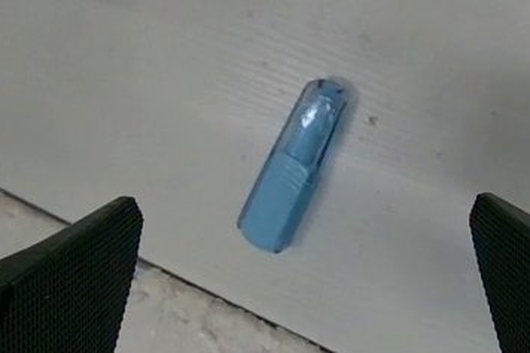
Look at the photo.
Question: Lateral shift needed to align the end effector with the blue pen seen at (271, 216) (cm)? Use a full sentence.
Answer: The lateral move that lines the hand up with the blue pen is 1.7 cm to the left.

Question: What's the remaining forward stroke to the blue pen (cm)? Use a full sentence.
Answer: Measured along the approach axis, the fingertips are short of the blue pen by 5.8 cm.

